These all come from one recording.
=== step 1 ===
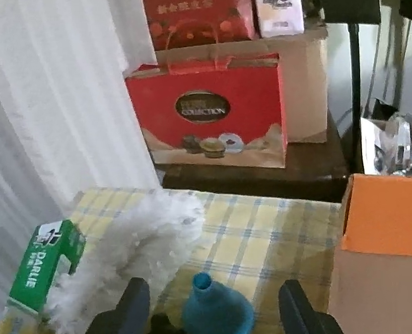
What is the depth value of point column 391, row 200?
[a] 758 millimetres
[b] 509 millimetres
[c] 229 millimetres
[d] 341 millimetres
c
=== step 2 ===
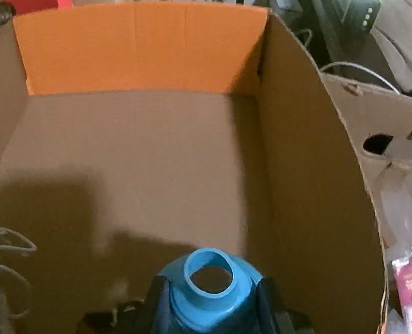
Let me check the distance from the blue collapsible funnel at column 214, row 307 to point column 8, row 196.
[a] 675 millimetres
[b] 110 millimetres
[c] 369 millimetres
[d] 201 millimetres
d
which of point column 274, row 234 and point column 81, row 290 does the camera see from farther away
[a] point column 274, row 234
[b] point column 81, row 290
a
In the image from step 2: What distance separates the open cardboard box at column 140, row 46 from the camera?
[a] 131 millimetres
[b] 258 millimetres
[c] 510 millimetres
b
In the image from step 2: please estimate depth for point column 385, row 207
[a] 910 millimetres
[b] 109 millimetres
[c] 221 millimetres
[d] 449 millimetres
c
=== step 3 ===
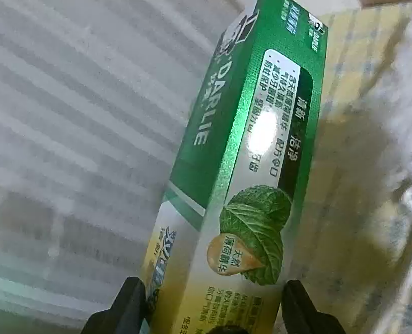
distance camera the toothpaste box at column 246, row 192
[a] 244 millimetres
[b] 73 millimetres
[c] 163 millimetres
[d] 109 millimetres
d
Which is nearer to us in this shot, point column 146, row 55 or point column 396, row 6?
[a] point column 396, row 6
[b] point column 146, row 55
a
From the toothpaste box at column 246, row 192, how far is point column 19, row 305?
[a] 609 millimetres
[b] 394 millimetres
b
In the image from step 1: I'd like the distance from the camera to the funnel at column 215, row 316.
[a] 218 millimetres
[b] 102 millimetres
a
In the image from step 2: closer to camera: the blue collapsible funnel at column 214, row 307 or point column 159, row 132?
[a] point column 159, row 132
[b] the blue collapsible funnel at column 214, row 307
b
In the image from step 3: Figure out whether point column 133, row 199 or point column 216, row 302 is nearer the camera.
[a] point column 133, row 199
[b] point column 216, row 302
b
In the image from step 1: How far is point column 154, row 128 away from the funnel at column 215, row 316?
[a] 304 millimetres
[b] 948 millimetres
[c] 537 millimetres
c
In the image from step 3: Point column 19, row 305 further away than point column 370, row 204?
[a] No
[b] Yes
b
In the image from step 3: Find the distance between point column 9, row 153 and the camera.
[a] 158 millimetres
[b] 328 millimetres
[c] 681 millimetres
b
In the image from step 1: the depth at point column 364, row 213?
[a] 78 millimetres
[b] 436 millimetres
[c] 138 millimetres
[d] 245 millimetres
d
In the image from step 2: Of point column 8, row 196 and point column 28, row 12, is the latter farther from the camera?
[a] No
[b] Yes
b
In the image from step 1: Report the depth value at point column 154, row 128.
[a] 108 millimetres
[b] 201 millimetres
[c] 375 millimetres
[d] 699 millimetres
d
